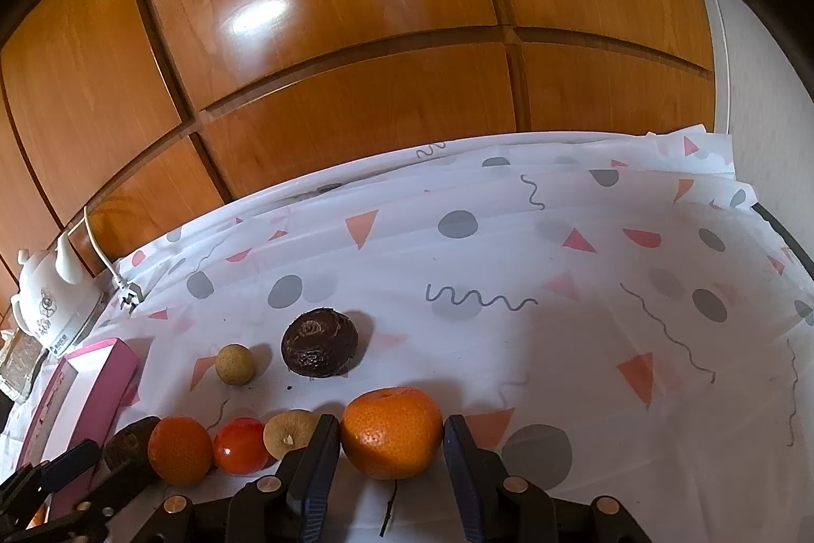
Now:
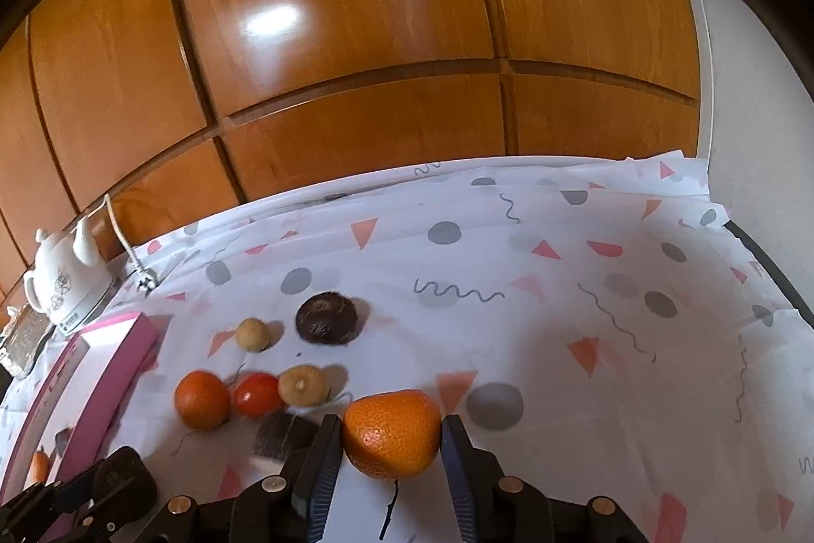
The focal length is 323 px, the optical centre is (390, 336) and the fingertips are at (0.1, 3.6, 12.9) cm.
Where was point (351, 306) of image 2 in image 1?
[349, 325]
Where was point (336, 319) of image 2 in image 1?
[331, 345]
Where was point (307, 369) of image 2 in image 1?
[296, 417]
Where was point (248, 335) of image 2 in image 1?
[229, 366]
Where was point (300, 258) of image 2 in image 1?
[289, 263]
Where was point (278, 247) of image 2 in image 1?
[264, 251]
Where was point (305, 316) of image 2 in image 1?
[293, 341]
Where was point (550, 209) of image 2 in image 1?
[579, 192]
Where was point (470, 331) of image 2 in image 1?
[499, 350]
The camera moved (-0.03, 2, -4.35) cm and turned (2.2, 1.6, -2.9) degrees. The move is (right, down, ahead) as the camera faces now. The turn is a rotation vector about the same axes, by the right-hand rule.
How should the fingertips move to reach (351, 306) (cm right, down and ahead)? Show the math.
Match in image 1: (349, 325)
Lens distortion: small
Without the rotation = (349, 325) rotated by (-2.2, -1.6, 2.9) degrees = (340, 335)
Disparity in y = 335 - 306 = 29 px
Pixels from centre = 335 - 336 = -1 px
Depth = (focal length * move down - pixels from centre * move ahead) / disparity = (323 * 2 - (-1) * (-4.35)) / 29 = (646 - 4.35) / 29 = 641.65 / 29 = 22.1 cm
Right of the camera = (x - centre x) * depth / focal length = (351 - 390) * 22.1 / 323 = -2.7 cm
Down from the camera = (y - centre y) * depth / focal length = (306 - 336) * 22.1 / 323 = -2.1 cm
From the fingertips = (right, down, depth) - fingertips = (-2.7, -2.1, 22.1) - (0.1, 3.6, 12.9) = (-2.8, -5.7, 9.2) cm
If I closed now, would that point be between the fingertips? no
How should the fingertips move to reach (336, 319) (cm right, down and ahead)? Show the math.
Match in image 1: (331, 345)
Lens distortion: small
Without the rotation = (331, 345) rotated by (-2.2, -1.6, 2.9) degrees = (321, 354)
Disparity in y = 354 - 319 = 35 px
Pixels from centre = 354 - 336 = 18 px
Depth = (focal length * move down - pixels from centre * move ahead) / disparity = (323 * 2 - 18 * (-4.35)) / 35 = (646 - (-78.3)) / 35 = 724.3 / 35 = 20.7 cm
Right of the camera = (x - centre x) * depth / focal length = (336 - 390) * 20.7 / 323 = -3.5 cm
Down from the camera = (y - centre y) * depth / focal length = (319 - 336) * 20.7 / 323 = -1.1 cm
From the fingertips = (right, down, depth) - fingertips = (-3.5, -1.1, 20.7) - (0.1, 3.6, 12.9) = (-3.6, -4.7, 7.8) cm
If I closed now, would that point be between the fingertips? no
